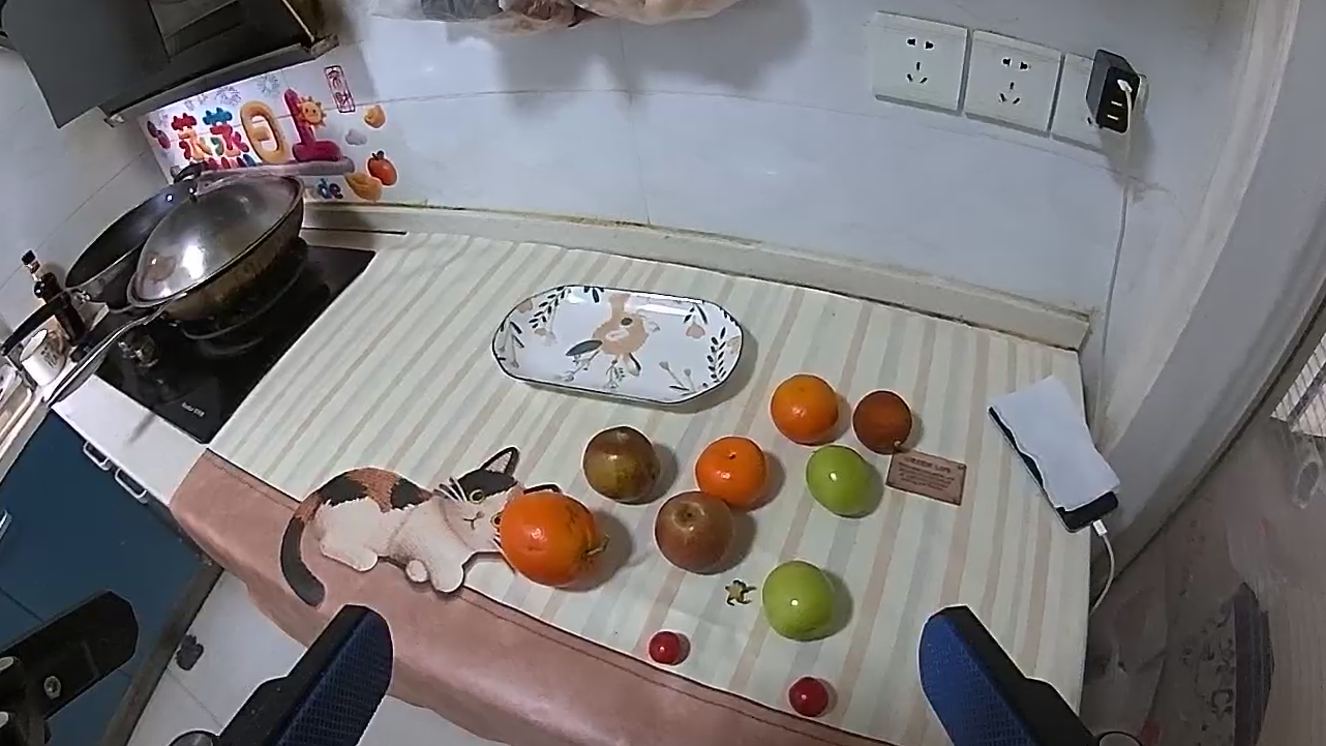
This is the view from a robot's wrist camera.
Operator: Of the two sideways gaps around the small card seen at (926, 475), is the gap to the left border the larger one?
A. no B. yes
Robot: B
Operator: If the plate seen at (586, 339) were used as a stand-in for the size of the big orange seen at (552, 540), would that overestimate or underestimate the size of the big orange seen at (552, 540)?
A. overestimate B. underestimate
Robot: A
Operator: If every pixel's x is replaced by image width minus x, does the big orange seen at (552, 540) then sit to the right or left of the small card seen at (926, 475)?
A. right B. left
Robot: A
